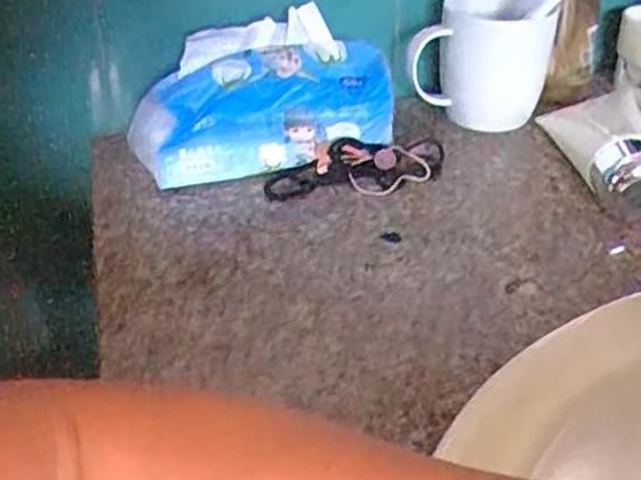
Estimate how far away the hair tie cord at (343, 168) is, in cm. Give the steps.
Edge pixels: (267, 179), (441, 170)
True size ≈ 13.1 cm
Size in the image = √((441 − 267)² + (179 − 170)²) = 174 px
Focal length ≈ 750 px
Distance = focal length × true size ÷ size in the image = 750 × 13.1 ÷ 174 = 56.5 cm
